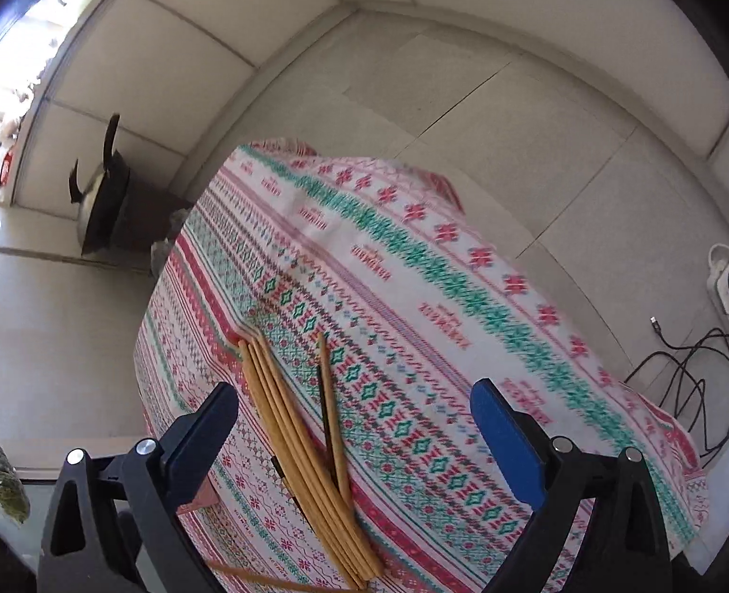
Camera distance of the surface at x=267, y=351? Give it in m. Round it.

0.24 m

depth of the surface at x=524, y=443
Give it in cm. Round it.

7 cm

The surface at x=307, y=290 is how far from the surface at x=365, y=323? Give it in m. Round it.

0.06 m

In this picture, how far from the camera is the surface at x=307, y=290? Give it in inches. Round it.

9 in

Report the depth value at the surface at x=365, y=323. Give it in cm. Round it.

21 cm

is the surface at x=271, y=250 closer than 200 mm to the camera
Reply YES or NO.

NO

